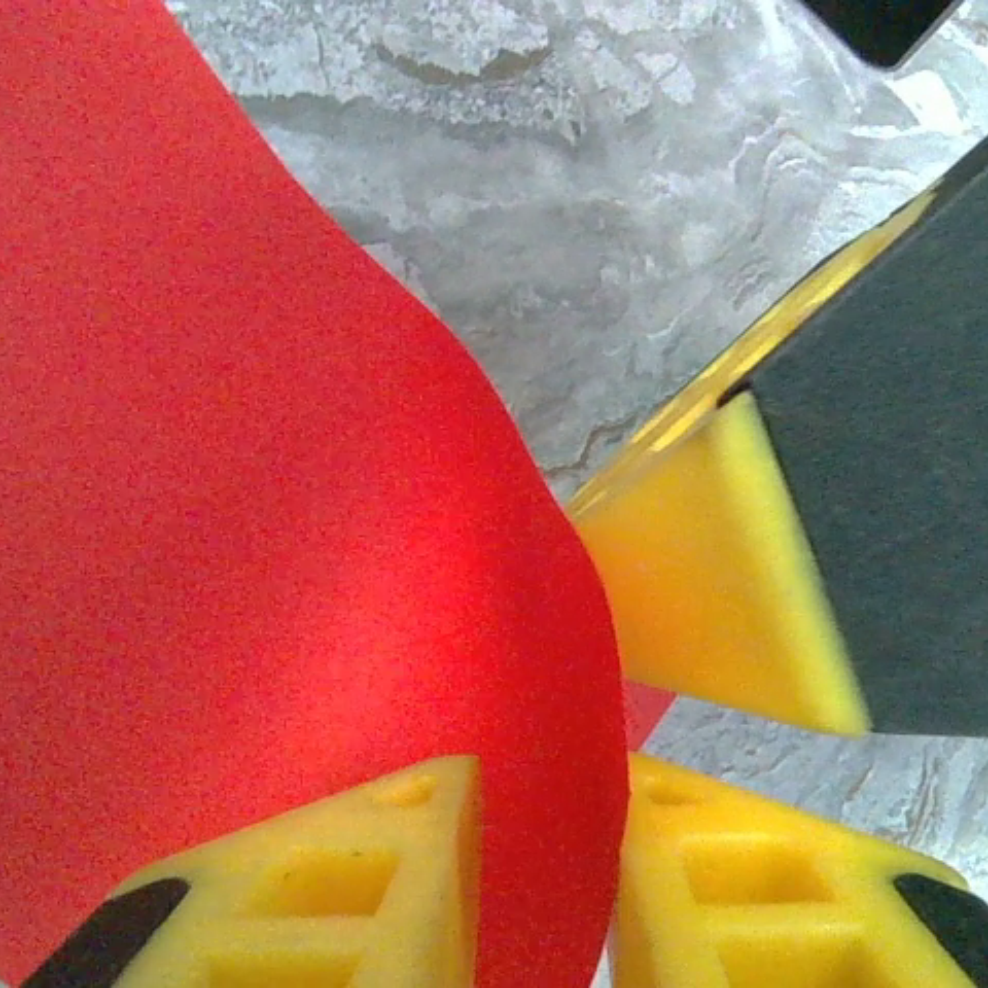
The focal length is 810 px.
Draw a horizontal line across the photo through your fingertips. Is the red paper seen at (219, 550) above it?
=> Yes.
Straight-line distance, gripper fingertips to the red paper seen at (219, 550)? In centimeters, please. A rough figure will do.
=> About 5 centimetres.
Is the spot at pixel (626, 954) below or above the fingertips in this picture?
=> Below.
